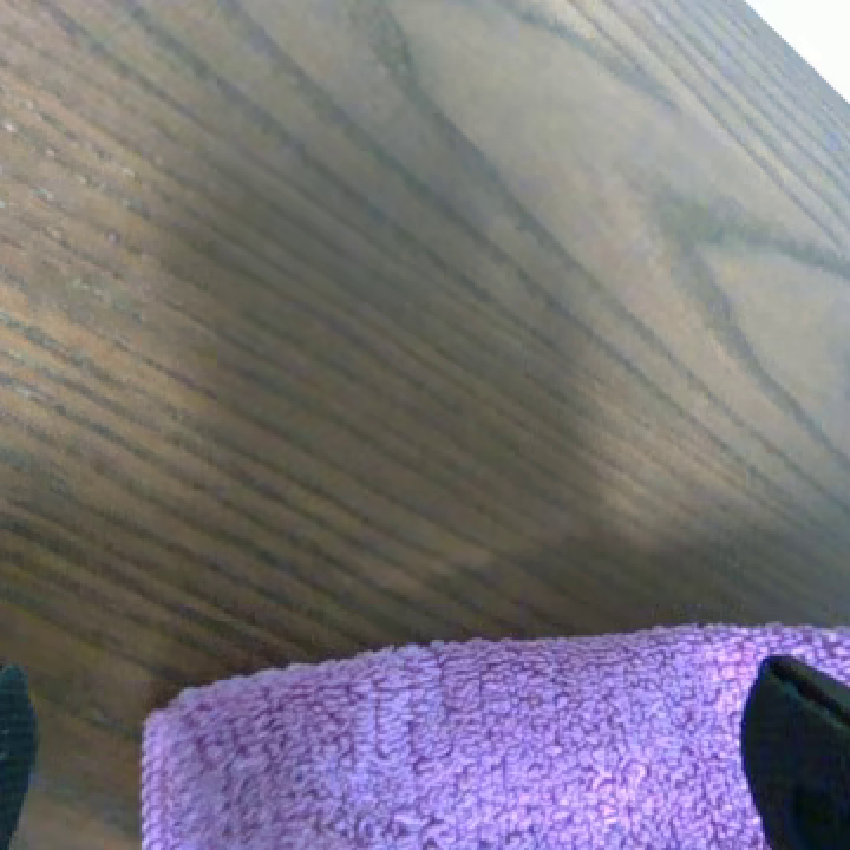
By how much should the gripper move forward to bring its tips level with the purple cloth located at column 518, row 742? 3.2 centimeters
Give me the side offset to the purple cloth, measured from the fingertips. right by 2.8 centimeters
From the camera's perspective on the wrist, up or down to point at the purple cloth? down
